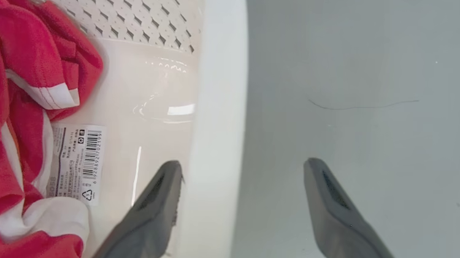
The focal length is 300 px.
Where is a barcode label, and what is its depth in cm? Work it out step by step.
Location: (75, 177)
Endpoints: (52, 161), (101, 166)
Apparent span = √((101 - 52)² + (166 - 161)²) = 49 px
Real span ≈ 3.4 cm
Depth = focal length × real span / apparent span = 300 × 3.4 / 49 = 20.8 cm
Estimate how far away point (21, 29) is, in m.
0.173
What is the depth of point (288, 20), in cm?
22.1
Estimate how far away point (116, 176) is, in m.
0.212
